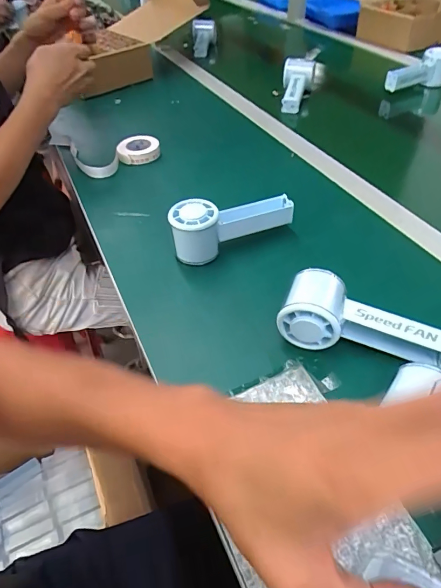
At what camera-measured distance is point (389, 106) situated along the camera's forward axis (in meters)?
0.816

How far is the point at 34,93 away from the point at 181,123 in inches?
10.14

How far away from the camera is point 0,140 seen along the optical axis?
575 mm

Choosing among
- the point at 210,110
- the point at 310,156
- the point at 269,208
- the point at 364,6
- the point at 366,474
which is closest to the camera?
the point at 366,474

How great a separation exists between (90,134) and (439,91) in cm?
74.0

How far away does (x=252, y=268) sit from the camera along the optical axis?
1.658 feet

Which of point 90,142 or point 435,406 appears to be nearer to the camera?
point 435,406

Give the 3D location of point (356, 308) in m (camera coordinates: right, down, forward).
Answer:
(0.127, 0.014, 0.377)

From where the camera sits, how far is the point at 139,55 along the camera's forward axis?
3.011 feet

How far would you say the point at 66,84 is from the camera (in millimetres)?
606

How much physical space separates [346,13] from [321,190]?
982 millimetres

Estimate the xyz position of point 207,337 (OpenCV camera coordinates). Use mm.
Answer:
(-18, 60, 558)

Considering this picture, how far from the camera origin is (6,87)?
69.4cm

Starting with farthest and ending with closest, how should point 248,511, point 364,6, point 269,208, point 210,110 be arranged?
point 364,6, point 210,110, point 269,208, point 248,511

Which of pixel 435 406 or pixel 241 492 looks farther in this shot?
pixel 241 492

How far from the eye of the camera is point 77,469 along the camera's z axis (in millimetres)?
928

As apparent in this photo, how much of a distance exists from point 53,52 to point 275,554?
26.58 inches

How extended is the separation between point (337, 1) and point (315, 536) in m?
1.432

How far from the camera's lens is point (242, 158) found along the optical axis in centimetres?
70.5

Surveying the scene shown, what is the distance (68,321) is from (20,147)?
1.028 ft

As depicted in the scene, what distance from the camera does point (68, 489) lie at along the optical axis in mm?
899

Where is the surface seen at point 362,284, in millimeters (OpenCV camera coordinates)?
(195, -13, 556)
